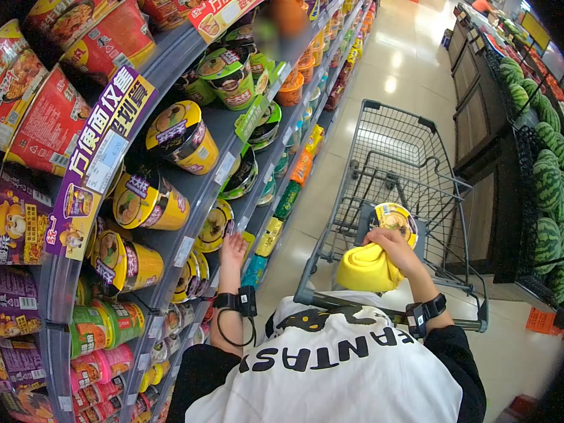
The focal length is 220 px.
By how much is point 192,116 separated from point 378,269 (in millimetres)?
422

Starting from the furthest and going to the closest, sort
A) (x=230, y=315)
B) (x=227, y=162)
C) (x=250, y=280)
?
(x=250, y=280), (x=227, y=162), (x=230, y=315)

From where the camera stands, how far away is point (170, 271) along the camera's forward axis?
420mm

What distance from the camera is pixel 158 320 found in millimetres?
409

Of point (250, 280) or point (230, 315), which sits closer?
point (230, 315)

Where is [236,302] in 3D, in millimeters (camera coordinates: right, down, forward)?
(-99, 202, 442)

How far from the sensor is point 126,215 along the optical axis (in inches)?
11.82

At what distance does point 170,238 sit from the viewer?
420mm

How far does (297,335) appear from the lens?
0.262 meters

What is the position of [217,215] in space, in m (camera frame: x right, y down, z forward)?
(-0.193, 0.011, 0.633)

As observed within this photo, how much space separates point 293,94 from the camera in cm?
74.1

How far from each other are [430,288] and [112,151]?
0.536m

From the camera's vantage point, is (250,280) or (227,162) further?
(250,280)

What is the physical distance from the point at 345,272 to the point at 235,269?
0.279 meters

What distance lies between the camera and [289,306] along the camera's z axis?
19.68 inches

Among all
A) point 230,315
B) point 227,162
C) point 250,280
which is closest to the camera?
point 230,315

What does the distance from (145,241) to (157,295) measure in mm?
136

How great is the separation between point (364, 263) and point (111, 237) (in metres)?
0.445

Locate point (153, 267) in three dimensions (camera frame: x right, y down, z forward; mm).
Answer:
(-258, 113, 370)

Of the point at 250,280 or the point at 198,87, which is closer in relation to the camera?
the point at 198,87

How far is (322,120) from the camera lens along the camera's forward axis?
4.344 feet

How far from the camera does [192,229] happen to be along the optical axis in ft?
1.468

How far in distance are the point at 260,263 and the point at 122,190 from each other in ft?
2.764
